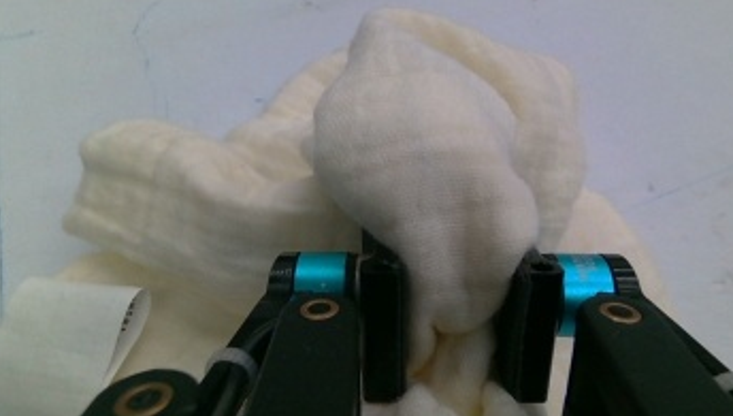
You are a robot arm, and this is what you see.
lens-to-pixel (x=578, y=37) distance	0.204m
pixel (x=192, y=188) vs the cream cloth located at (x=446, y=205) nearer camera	the cream cloth located at (x=446, y=205)
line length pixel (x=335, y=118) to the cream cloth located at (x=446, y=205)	0.028m
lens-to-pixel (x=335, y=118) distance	0.091m
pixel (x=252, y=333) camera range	0.075m
